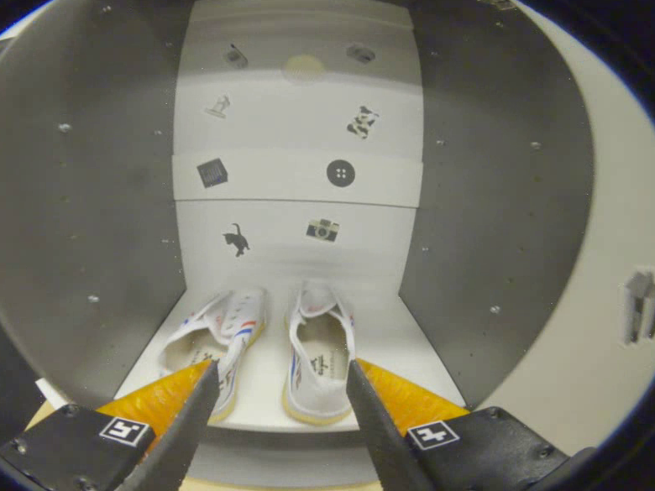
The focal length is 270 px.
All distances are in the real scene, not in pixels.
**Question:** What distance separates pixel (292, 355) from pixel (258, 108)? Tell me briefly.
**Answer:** About 34.4 cm apart.

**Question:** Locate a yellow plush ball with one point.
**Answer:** The camera can't see the yellow plush ball from here.

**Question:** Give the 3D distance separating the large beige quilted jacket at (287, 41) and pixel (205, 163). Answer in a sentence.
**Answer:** I can't tell, because I don't see any large beige quilted jacket.

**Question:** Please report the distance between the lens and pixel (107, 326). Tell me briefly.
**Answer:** Roughly 17.5 cm.

